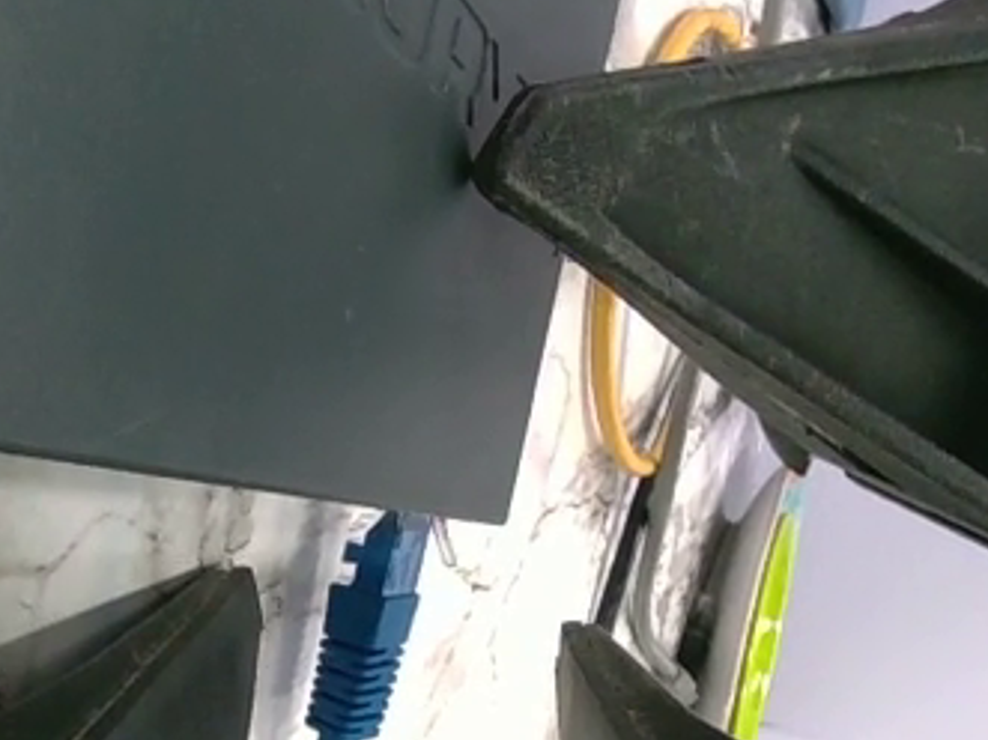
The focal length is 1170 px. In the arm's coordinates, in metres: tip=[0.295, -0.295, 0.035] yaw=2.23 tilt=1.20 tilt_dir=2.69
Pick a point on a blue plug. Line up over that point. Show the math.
Blue plug: at (365, 625)
Going straight down, the gripper lands at: (251, 620)
Gap right in the image ≈ 0.013 m
Gap up in the image ≈ -0.005 m
Image right, in the arm's axes = (cos(yaw), sin(yaw)) = (cos(2.23), sin(2.23)) = (-0.612, 0.790)
Image up, in the arm's axes = (-sin(yaw), cos(yaw)) = (-0.790, -0.612)
Move = gap right × image right + gap up × image up = 0.013 × (-0.612, 0.790) + (-0.005) × (-0.790, -0.612) = (-0.004, 0.013) m
New position = tip + move = (0.295, -0.295) + (-0.004, 0.013) = (0.291, -0.282) m
Length of the move = √((-0.004)² + 0.013²) = 0.014 m
Lined up before the move (within 0.02 m)? 0.014 < 0.02, so yes
